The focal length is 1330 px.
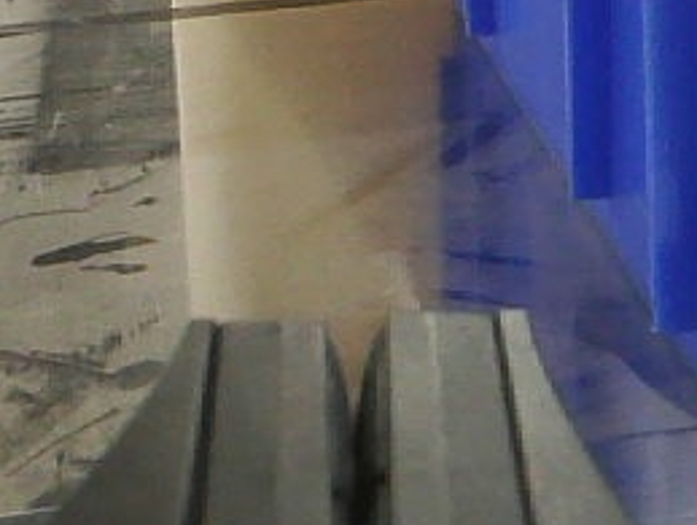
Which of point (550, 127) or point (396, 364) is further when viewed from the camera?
point (550, 127)

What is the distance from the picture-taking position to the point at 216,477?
0.093 meters

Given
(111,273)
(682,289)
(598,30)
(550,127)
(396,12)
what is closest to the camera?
(682,289)

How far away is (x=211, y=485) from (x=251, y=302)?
9.96 inches

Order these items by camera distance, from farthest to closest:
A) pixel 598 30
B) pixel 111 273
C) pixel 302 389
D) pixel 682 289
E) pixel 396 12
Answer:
pixel 396 12 > pixel 111 273 > pixel 598 30 > pixel 682 289 > pixel 302 389

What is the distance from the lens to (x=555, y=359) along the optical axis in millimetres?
311

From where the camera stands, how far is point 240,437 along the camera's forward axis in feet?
0.322

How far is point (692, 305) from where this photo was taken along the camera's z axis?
0.931 feet

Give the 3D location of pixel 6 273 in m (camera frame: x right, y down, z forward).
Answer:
(-0.093, 0.003, 0.366)

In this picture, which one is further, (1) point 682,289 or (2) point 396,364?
(1) point 682,289

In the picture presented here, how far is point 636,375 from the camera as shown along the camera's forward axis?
0.301 meters

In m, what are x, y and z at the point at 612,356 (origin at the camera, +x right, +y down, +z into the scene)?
(0.060, 0.021, 0.309)

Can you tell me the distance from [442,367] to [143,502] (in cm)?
2.8

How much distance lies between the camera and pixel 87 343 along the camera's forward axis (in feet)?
1.090

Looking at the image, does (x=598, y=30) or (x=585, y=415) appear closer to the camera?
(x=585, y=415)

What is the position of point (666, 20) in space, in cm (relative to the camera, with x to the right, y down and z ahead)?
(6.3, -4.7, 25.7)

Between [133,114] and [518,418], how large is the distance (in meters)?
0.380

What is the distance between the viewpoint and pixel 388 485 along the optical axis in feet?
0.303

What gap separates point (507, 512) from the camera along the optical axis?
9.2cm

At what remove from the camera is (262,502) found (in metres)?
0.090

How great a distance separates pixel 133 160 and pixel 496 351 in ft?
1.098

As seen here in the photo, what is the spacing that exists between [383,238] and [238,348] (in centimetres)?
26.3
